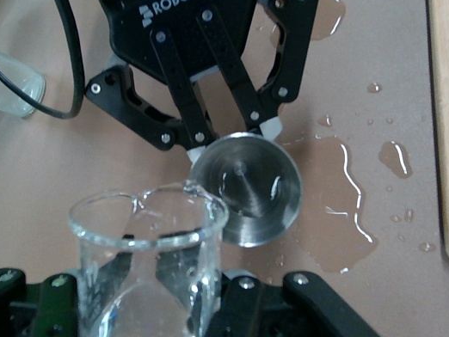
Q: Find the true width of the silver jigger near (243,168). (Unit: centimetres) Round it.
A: 4 cm
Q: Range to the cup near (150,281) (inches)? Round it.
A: 4 in
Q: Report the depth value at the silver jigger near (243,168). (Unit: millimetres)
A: 178 mm
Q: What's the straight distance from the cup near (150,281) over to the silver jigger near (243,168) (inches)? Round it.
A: 4 in
